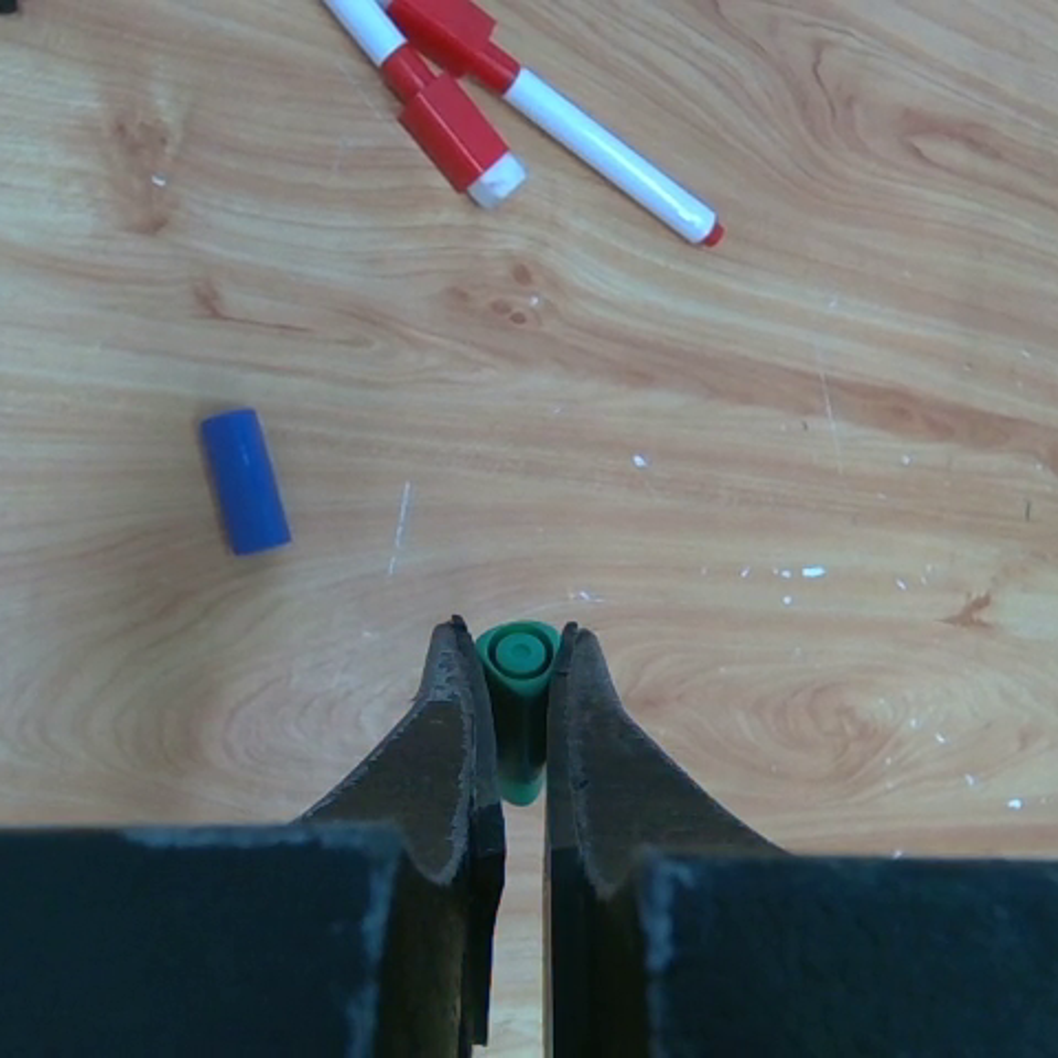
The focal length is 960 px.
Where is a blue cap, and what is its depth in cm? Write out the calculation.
Position in the image: (230, 430)
Opposite edges: (225, 412), (263, 551)
Size in the image = √((263 - 225)² + (551 - 412)²) = 144 px
Physical size ≈ 3.0 cm
Distance from the camera = focal length × physical size / size in the image = 960 × 3.0 / 144 = 20.0 cm
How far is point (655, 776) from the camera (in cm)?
8.9
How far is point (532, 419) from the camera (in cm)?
24.5
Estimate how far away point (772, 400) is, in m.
0.283
